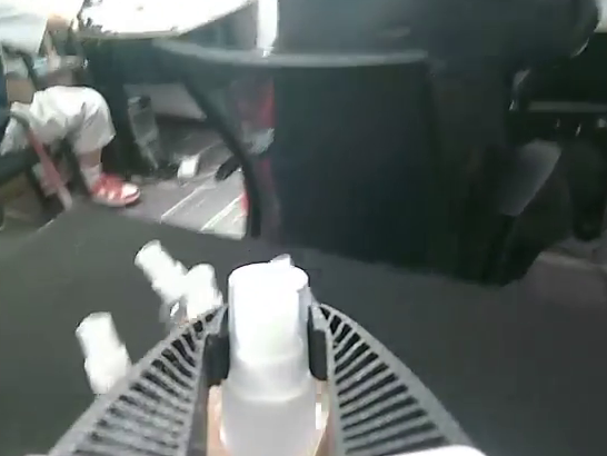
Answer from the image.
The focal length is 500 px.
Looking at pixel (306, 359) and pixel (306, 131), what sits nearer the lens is pixel (306, 359).
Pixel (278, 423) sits 0.133m from the camera.
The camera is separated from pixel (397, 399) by 0.094m.
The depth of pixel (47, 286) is 0.552m.
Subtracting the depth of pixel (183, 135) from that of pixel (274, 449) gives -2.747m.
